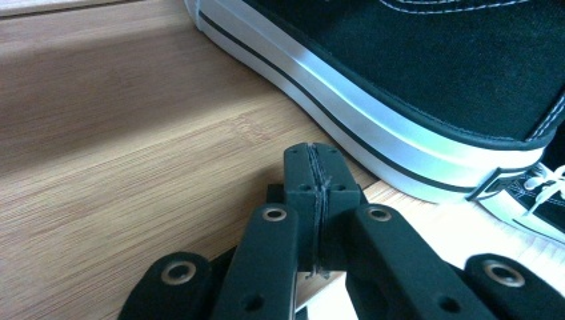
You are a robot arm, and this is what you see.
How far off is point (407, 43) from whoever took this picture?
about 3.6 inches
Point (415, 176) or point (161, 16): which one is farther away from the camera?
point (161, 16)
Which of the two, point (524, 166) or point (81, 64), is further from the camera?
point (81, 64)
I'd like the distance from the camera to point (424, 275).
about 2.0 inches
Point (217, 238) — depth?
about 3.9 inches
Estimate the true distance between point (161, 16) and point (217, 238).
about 6.2 inches
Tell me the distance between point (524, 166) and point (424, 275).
about 2.8 inches
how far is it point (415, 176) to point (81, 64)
about 6.6 inches
